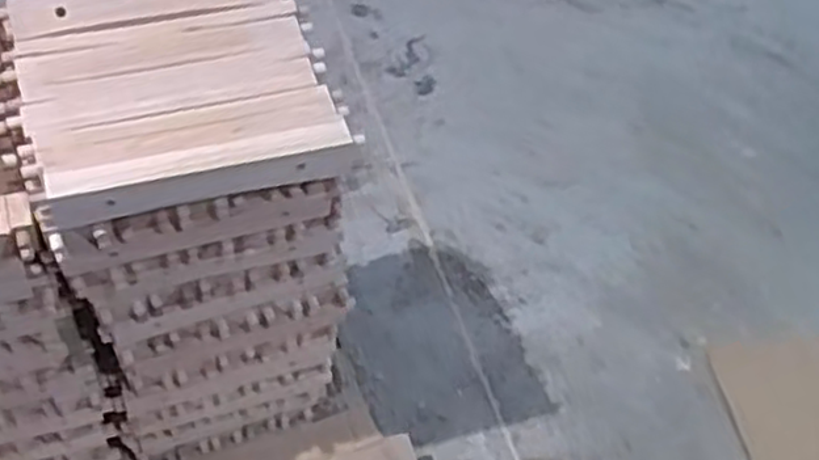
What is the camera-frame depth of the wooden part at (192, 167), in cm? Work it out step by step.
Edge pixels: (46, 203), (358, 145)
True size parallel to the image plane ≈ 26.3 cm
Size in the image = √((358 - 46)² + (203 - 145)²) = 317 px
Focal length ≈ 880 px
Distance = focal length × true size / size in the image = 880 × 26.3 / 317 = 73.0 cm
